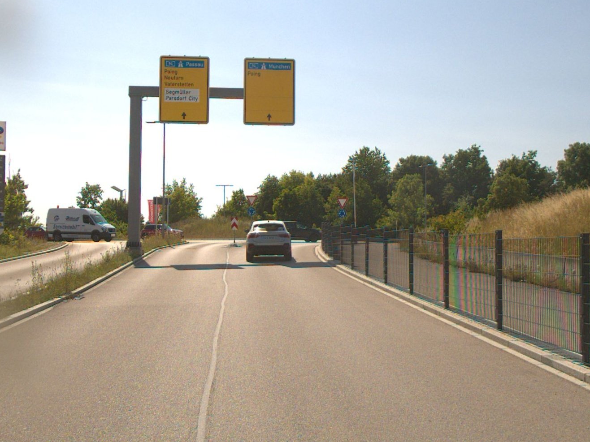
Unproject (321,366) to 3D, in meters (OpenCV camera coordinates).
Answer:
(0.29, 1.52, 7.89)

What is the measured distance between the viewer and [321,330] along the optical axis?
34.6ft

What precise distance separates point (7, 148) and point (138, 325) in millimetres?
26811

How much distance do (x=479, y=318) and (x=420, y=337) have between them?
1.83 metres

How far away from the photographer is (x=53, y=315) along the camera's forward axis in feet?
41.3

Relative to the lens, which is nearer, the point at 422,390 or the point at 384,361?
the point at 422,390

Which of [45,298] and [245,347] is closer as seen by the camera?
[245,347]

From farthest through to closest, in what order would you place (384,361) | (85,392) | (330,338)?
(330,338) → (384,361) → (85,392)

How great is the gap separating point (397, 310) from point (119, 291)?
7.39 metres

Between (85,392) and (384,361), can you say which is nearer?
(85,392)

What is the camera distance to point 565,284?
1835 centimetres

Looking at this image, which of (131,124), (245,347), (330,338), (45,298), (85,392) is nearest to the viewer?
(85,392)

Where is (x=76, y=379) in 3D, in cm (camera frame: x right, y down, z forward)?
(-221, 153, 725)

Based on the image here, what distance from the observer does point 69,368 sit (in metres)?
7.79

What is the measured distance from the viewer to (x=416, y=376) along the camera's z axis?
24.2ft

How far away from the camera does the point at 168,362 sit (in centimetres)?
814

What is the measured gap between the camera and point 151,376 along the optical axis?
7.33 metres

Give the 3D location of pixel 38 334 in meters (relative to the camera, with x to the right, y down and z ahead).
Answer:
(-3.72, 1.57, 10.34)

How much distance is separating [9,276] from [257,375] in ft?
50.9

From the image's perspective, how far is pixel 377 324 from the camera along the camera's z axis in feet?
36.9

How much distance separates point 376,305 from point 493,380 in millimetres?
6600

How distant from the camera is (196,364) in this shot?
26.2 ft

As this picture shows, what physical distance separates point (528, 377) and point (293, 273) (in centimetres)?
1473
